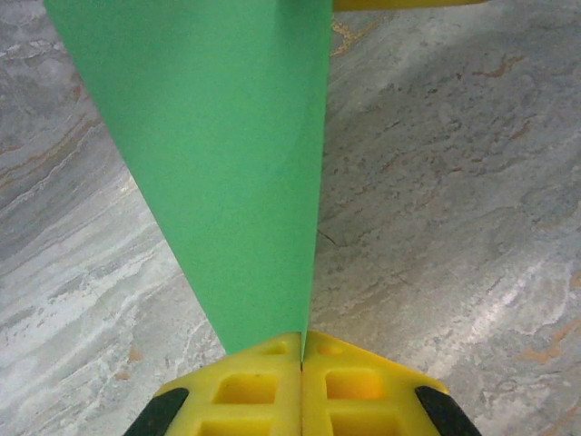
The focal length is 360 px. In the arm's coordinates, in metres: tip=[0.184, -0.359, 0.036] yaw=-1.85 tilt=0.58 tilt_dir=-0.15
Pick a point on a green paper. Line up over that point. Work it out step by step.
Green paper: at (206, 88)
Going straight down, the gripper lands at: (305, 338)
Offset right in the image ~ -0.033 m
Offset up in the image ~ 0.082 m
Image right, in the arm's axes = (cos(yaw), sin(yaw)) = (cos(-1.85), sin(-1.85)) = (-0.276, -0.961)
Image up, in the arm's axes = (-sin(yaw), cos(yaw)) = (0.961, -0.276)
Move = offset right * image right + offset up * image up = -0.033 * (-0.276, -0.961) + 0.082 * (0.961, -0.276) = (0.088, 0.009) m
New position = tip + move = (0.184, -0.359) + (0.088, 0.009) = (0.272, -0.350) m
Distance to move = sqrt(0.088**2 + 0.009**2) = 0.088 m
Lined up already (within 0.02 m)? 0.088 >= 0.02, so no
